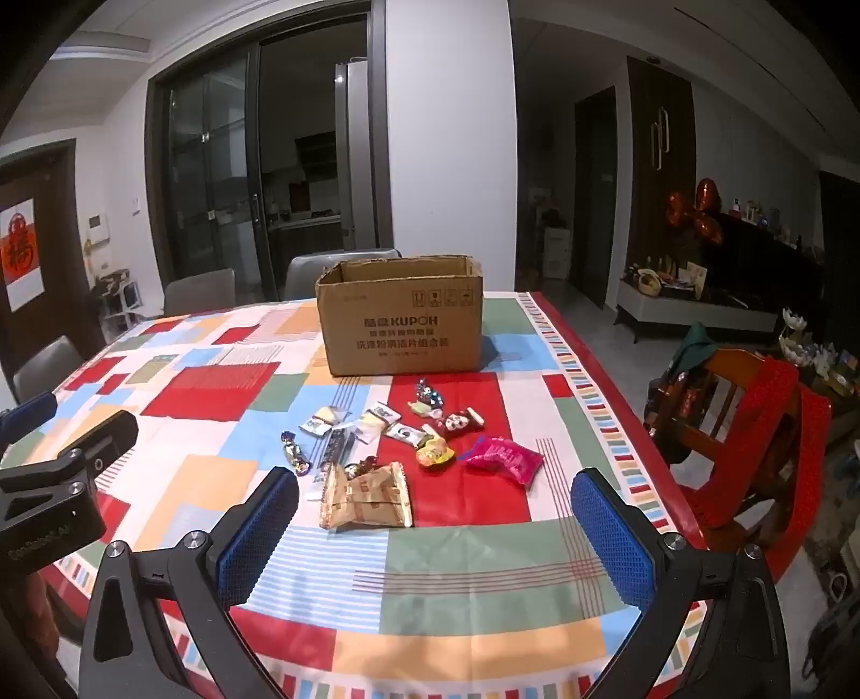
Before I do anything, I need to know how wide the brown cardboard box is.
23.0 centimeters

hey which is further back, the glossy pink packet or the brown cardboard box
The brown cardboard box

